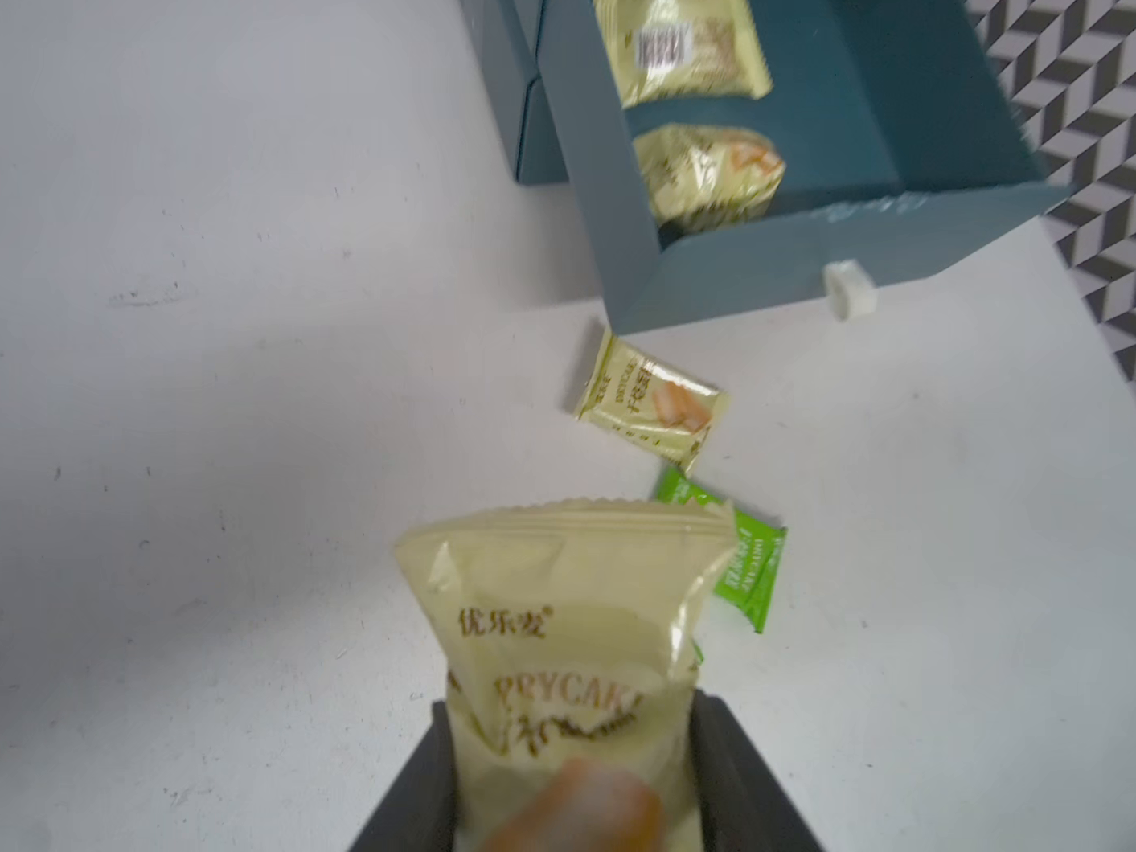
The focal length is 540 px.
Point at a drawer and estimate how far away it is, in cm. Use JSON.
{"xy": [915, 174], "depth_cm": 27.8}
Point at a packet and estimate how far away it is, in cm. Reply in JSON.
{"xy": [561, 595], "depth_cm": 8.0}
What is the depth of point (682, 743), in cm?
8.0
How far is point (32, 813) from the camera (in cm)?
20.3
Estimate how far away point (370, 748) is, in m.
0.232
